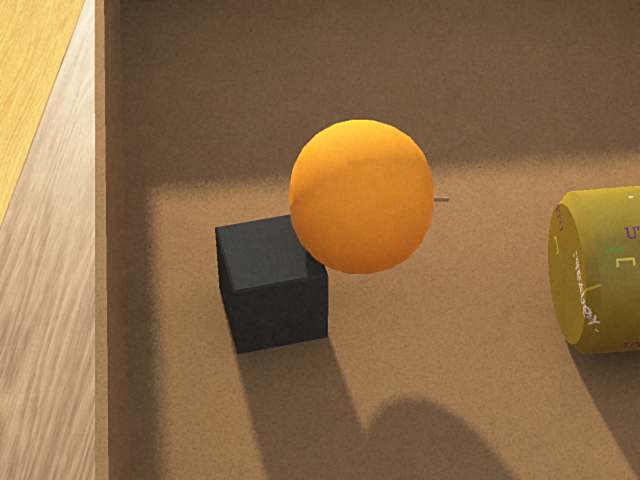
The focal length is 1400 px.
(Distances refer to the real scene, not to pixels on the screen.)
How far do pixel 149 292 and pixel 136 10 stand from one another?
277 millimetres

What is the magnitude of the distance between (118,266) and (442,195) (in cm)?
22.1

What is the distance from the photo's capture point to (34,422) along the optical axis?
73.6cm

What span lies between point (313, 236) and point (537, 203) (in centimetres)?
19.5

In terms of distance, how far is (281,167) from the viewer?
87.5cm

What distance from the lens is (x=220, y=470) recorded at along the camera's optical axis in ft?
2.333

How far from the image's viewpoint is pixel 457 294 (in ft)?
2.619

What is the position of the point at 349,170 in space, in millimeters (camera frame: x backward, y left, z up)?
(-700, -15, 35)

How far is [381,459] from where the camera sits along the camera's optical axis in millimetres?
716

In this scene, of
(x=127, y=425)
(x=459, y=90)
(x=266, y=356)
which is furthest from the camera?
(x=459, y=90)

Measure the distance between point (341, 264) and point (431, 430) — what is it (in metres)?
0.099

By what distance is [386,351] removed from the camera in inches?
30.23

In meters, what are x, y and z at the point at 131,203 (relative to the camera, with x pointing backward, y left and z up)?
(-0.852, 0.115, 0.022)

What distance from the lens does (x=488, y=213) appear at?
0.846m

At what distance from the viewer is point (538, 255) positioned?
2.693ft

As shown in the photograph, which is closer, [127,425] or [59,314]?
[127,425]

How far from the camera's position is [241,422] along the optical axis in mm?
733

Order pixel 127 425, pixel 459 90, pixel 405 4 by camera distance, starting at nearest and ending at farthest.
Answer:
pixel 127 425 < pixel 459 90 < pixel 405 4

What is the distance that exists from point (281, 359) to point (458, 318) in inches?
4.07

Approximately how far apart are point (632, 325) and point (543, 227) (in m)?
0.133

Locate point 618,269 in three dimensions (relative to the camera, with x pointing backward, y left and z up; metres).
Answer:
(-0.707, -0.151, -0.015)

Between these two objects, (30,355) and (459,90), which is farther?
(459,90)

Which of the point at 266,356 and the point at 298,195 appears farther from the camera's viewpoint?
the point at 266,356
